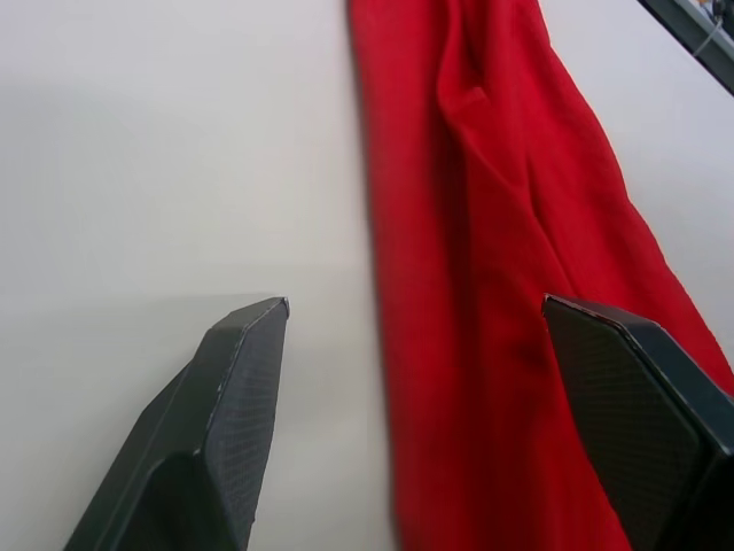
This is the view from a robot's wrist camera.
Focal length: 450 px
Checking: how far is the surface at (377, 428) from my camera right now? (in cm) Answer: 10.0 centimeters
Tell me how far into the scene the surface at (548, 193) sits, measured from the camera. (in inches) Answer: 6.0 inches
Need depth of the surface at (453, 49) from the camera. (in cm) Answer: 16.0 centimeters
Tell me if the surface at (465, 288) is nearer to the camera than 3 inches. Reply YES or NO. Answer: NO
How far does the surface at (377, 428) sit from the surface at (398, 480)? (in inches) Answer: 0.4 inches
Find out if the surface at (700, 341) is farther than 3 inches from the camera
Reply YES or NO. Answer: YES
